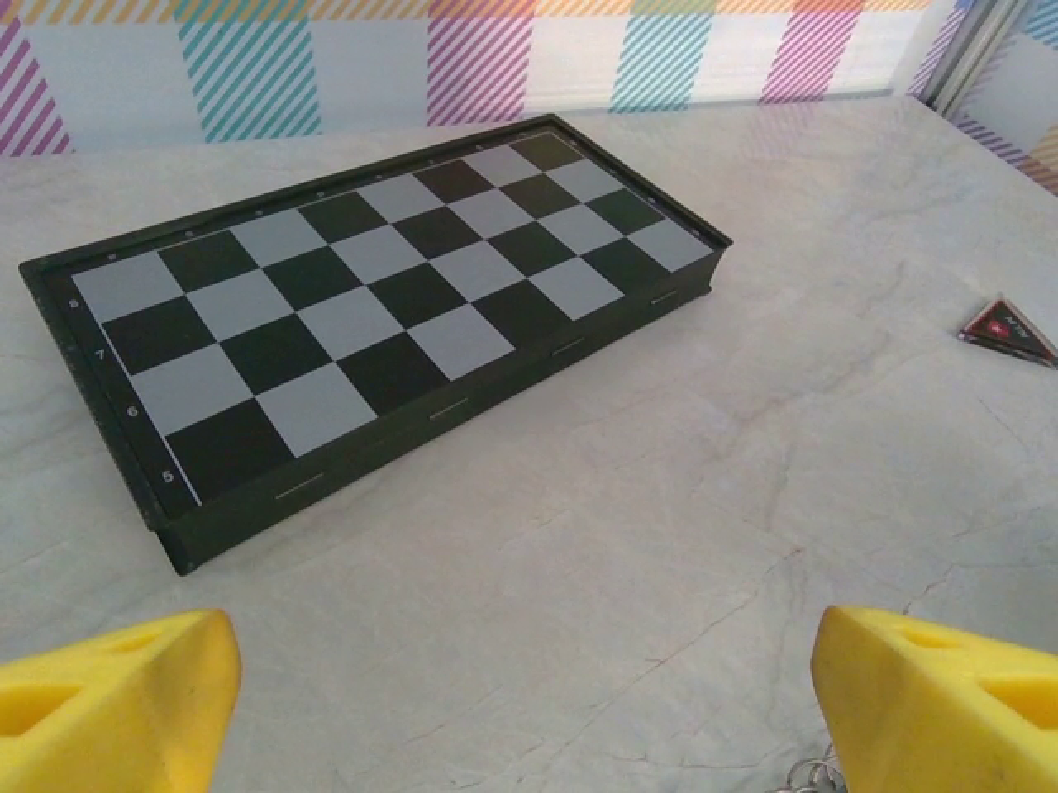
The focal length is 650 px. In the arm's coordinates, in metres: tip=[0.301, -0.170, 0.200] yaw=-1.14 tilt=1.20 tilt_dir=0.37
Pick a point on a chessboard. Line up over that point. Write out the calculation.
Chessboard: at (262, 347)
Going straight down, the gripper lands: below the picture
Gap right in the picture ~ -0.104 m
Gap up in the picture ~ 0.191 m
Picture right, in the arm's axes = (cos(yaw), sin(yaw)) = (cos(-1.14), sin(-1.14)) = (0.418, -0.909)
Picture up, in the arm's axes = (-sin(yaw), cos(yaw)) = (0.909, 0.418)
Move = gap right * picture right + gap up * picture up = -0.104 * (0.418, -0.909) + 0.191 * (0.909, 0.418) = (0.130, 0.174) m
Goal = tip + move = (0.301, -0.170) + (0.130, 0.174) = (0.431, 0.004) m
Length of the move = sqrt(0.130**2 + 0.174**2) = 0.217 m
Lined up already (within 0.02 m)? 0.217 >= 0.02, so no
